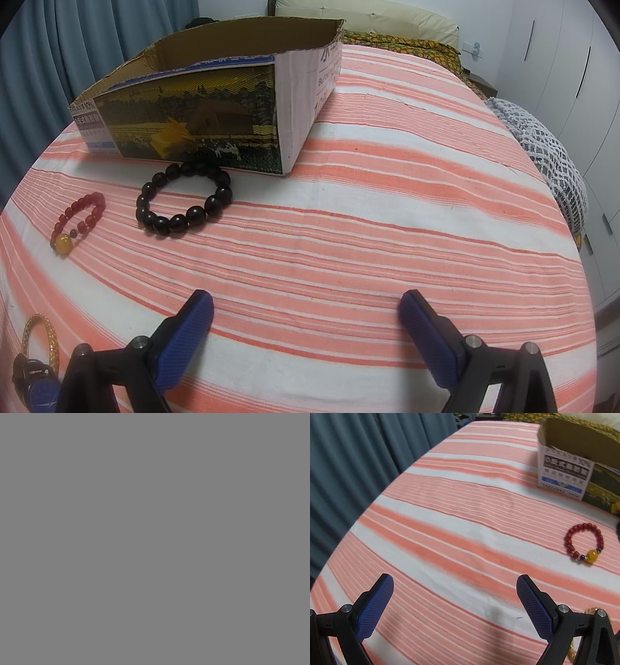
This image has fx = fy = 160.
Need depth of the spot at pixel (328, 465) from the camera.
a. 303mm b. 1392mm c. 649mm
c

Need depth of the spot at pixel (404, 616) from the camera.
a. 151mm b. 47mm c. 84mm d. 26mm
a

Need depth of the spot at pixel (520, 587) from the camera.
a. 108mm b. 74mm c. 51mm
a

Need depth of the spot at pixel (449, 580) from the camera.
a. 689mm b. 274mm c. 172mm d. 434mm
c

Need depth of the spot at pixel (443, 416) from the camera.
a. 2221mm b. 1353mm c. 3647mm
b

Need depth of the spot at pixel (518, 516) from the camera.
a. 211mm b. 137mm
a

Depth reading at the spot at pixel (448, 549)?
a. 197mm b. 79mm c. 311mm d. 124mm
a

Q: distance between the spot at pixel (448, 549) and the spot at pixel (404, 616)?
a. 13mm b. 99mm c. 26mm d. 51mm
b

